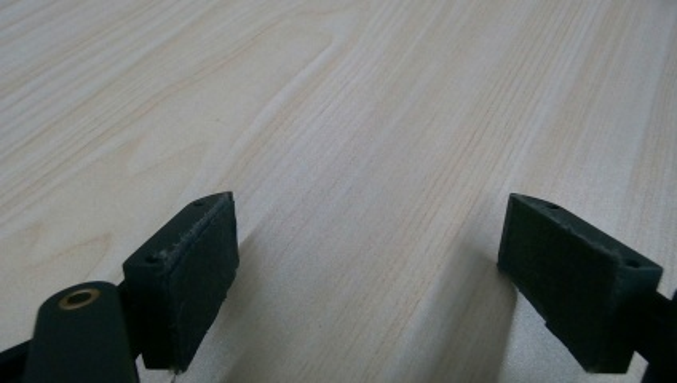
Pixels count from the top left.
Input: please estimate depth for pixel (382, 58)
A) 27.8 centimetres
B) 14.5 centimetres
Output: B
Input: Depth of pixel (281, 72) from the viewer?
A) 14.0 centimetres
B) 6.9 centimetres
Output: A
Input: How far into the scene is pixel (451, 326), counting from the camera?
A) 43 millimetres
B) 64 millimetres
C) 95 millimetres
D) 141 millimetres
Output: C
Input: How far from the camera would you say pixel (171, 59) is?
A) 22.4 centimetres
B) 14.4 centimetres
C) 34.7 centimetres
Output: B
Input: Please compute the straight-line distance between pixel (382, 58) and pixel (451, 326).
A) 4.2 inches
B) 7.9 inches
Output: A
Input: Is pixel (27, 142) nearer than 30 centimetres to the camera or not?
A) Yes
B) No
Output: A
